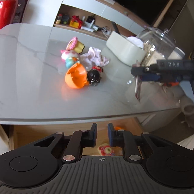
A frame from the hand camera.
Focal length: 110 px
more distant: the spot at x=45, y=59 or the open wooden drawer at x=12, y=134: The spot at x=45, y=59.
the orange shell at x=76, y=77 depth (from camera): 0.212m.
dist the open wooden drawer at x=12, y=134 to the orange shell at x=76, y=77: 0.185m.
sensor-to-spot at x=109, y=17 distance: 1.335m.
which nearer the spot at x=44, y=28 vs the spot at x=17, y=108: The spot at x=17, y=108.
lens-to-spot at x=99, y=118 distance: 0.184m.
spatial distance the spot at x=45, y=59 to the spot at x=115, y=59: 0.319m.
